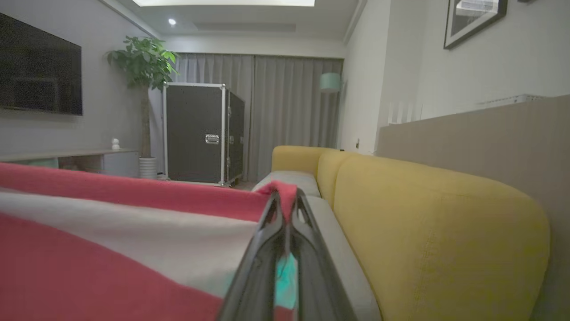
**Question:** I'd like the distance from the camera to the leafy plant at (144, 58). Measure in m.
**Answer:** 2.741 m

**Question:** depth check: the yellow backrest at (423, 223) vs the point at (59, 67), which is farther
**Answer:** the point at (59, 67)

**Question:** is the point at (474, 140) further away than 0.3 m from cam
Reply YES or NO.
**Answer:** YES

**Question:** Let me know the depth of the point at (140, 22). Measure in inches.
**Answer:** 118.4 in

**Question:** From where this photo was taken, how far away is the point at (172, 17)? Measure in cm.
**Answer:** 299.6 cm

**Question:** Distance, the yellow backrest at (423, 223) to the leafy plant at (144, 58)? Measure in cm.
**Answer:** 348.0 cm

